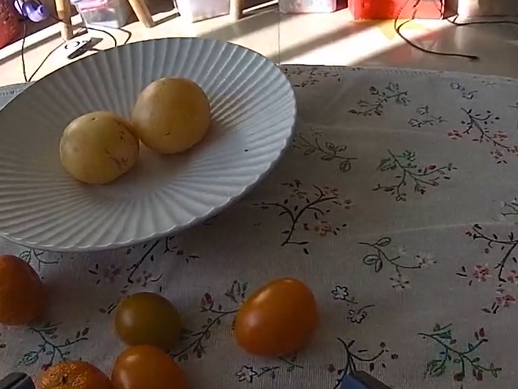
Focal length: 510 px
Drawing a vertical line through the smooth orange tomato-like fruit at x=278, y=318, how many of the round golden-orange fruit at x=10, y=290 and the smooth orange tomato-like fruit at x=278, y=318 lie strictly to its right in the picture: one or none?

None.

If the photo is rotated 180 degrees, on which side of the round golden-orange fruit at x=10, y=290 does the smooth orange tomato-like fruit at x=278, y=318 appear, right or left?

Left.

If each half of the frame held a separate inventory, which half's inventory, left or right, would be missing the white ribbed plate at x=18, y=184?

Right.

